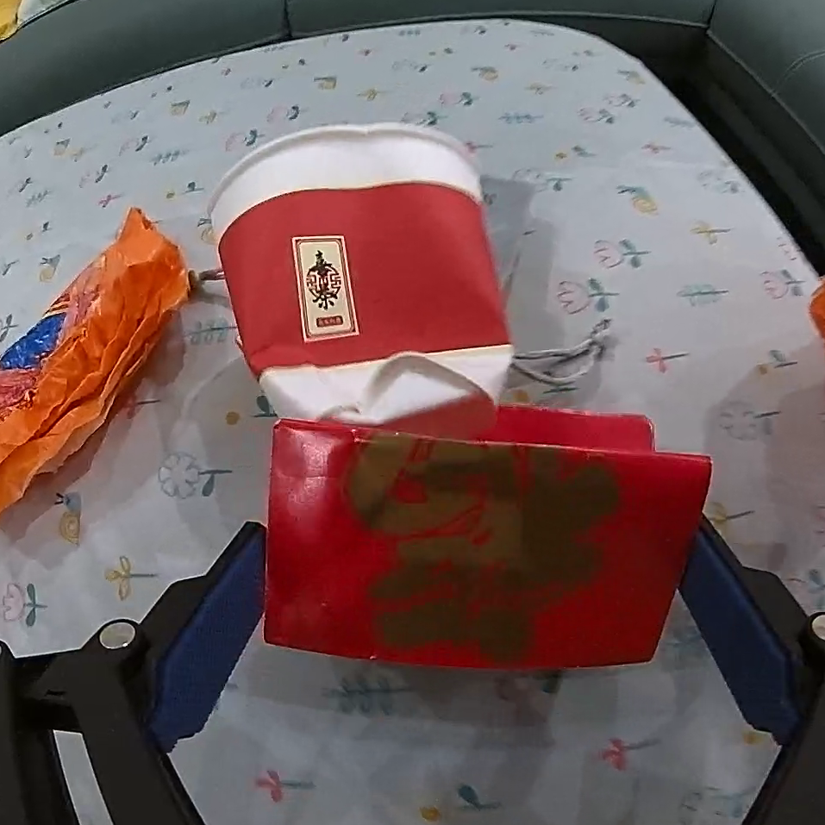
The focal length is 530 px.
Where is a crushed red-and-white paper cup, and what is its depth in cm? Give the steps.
Pixel: (362, 278)
Edge pixels: (232, 314), (494, 258)
Span in the image = √((494 − 232)² + (314 − 258)²) = 268 px
Real span ≈ 7.1 cm
Distance from the camera = focal length × real span ÷ span in the image = 530 × 7.1 ÷ 268 = 14.0 cm
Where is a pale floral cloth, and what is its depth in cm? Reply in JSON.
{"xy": [379, 96], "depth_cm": 26.9}
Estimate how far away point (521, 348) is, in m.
0.185
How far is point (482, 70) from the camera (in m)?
0.290
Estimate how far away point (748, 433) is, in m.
0.170
